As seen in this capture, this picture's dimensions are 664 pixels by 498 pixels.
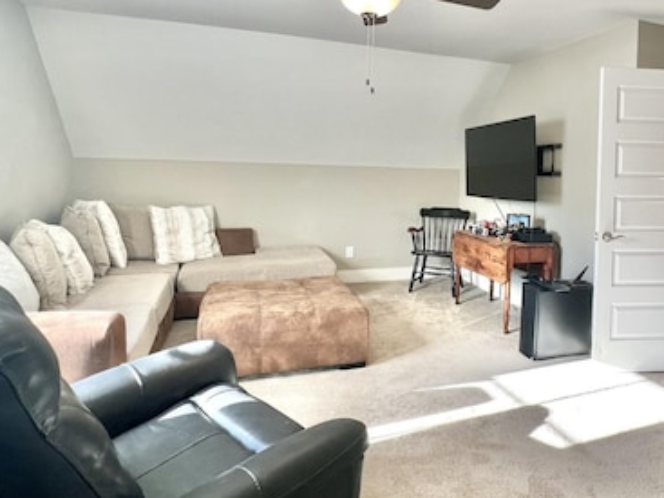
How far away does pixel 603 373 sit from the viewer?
3.08 metres

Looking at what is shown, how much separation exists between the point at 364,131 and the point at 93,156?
8.76 ft

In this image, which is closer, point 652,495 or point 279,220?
point 652,495

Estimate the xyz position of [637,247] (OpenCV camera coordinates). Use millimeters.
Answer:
(2007, -11, 2998)

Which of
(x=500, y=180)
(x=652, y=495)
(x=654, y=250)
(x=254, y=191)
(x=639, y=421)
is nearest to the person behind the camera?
(x=652, y=495)

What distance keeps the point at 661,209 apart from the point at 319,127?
334 cm

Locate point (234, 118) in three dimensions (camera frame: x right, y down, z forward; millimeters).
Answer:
(-930, -1318, 4990)

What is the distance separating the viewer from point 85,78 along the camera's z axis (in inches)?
177

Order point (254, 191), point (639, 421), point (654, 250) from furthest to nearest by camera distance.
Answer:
point (254, 191), point (654, 250), point (639, 421)

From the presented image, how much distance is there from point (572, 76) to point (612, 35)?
1.65 feet

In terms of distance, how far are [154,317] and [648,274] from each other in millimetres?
3218

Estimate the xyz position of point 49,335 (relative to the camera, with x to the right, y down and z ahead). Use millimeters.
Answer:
(-1107, 324, 2271)

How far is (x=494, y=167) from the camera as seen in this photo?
4483mm

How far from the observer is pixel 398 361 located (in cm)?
344

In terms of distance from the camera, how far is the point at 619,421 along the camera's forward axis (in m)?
2.51

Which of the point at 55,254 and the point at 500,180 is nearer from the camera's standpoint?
the point at 55,254

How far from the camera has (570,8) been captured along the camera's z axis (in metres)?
2.87

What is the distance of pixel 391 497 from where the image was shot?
80.9 inches

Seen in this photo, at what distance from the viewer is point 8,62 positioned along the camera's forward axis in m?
3.60

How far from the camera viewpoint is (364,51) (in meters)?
4.32

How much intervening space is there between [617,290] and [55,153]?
4648mm

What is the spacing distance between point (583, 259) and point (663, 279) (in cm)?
69
